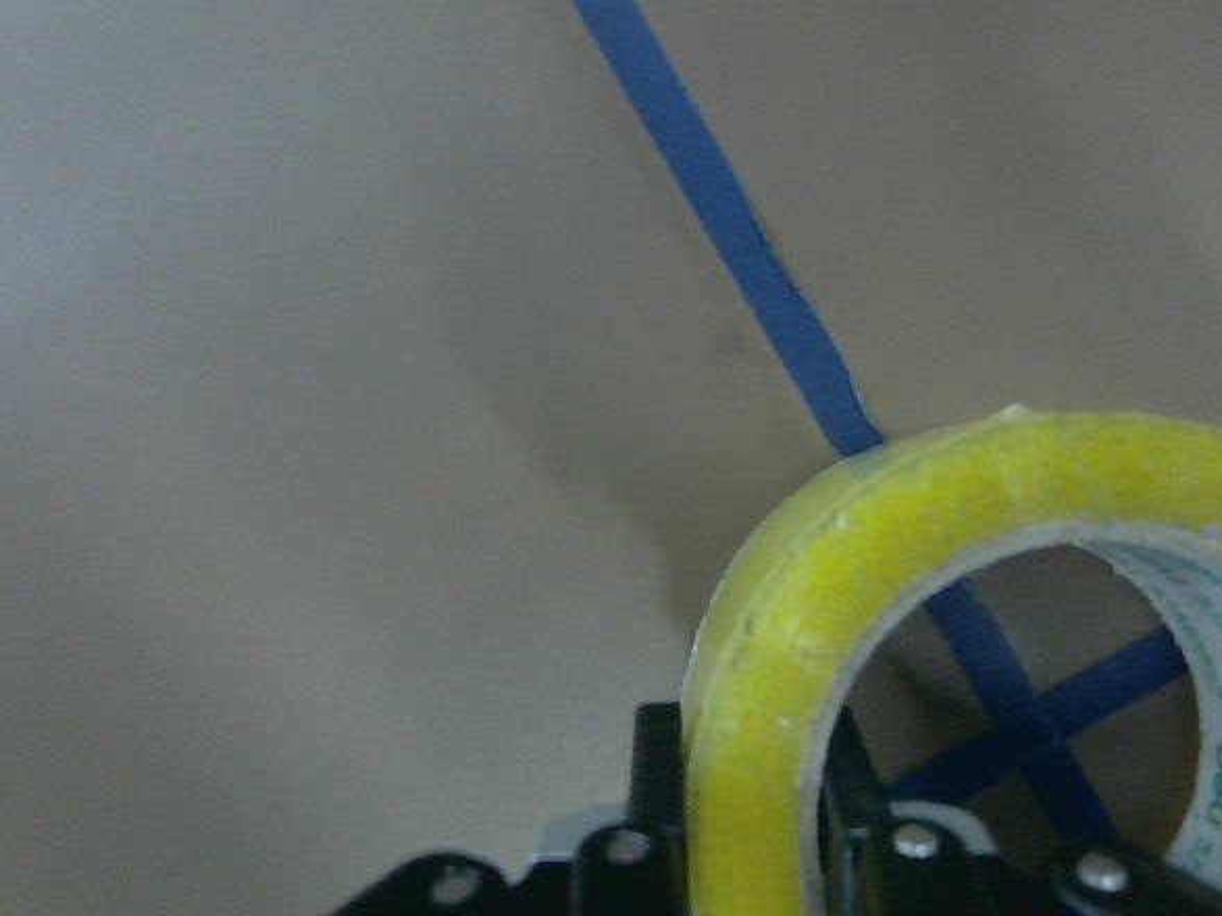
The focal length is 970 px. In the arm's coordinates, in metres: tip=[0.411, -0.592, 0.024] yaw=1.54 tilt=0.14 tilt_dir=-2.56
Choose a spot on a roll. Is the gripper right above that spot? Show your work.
Roll: pixel (1204, 515)
Going straight down, the gripper lands at: (741, 764)
Gap right in the image ~ 0.064 m
Gap up in the image ~ 0.043 m
Image right, in the arm's axes = (cos(yaw), sin(yaw)) = (cos(1.54), sin(1.54)) = (0.031, 1.000)
Image up, in the arm's axes = (-sin(yaw), cos(yaw)) = (-1.000, 0.031)
Move = gap right * image right + gap up * image up = 0.064 * (0.031, 1.000) + 0.043 * (-1.000, 0.031) = (-0.041, 0.065) m
Target = tip + move = (0.411, -0.592) + (-0.041, 0.065) = (0.370, -0.527) m
Distance to move = sqrt((-0.041)**2 + 0.065**2) = 0.077 m
Lined up (within 0.02 m)? 0.077 >= 0.02, so no
